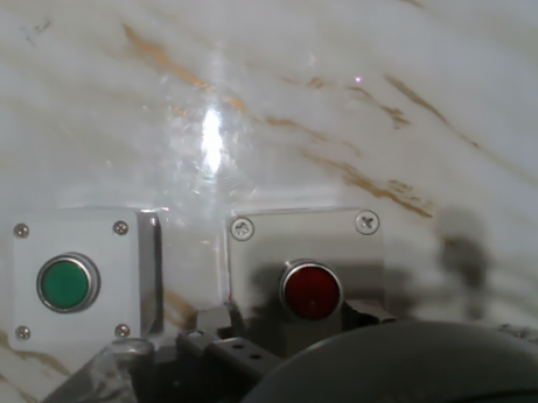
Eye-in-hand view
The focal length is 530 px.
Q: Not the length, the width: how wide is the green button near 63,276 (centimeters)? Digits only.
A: 2.4
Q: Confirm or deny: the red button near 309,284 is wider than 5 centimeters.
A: No
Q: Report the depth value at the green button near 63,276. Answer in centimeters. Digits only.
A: 26.5
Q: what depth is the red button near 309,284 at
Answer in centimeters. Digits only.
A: 24.3
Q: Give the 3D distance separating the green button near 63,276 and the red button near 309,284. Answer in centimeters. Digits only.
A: 12.1
